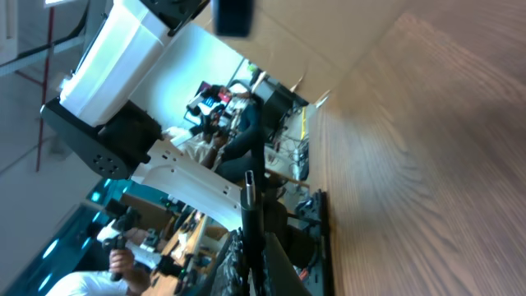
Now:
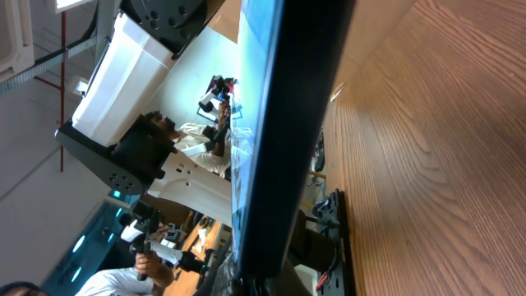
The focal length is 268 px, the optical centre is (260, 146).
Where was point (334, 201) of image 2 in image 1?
[317, 201]
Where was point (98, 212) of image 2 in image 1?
[73, 216]
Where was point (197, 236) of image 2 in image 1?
[177, 241]
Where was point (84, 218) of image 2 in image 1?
[58, 221]
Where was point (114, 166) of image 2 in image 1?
[100, 146]
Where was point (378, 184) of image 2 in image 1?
[359, 184]
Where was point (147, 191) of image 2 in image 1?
[131, 177]
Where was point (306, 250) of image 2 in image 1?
[288, 244]
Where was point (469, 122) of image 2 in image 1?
[444, 125]
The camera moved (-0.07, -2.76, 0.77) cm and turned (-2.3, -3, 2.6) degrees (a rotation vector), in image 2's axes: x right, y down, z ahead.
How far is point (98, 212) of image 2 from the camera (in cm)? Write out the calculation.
In image 1: (73, 216)
Lens distortion: small
With the camera's turn undone = (73, 216) rotated by (2.3, 3, -2.6) degrees = (98, 210)
Parallax in y = 210 - 212 = -2 px, too small to triangulate
Depth by eye ≈ 410.8 cm
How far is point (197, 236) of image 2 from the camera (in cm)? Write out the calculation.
In image 1: (177, 241)
Lens distortion: small
With the camera's turn undone = (177, 241) rotated by (2.3, 3, -2.6) degrees = (197, 231)
Parallax in y = 231 - 236 = -5 px, too small to triangulate
Depth by eye ≈ 201.5 cm
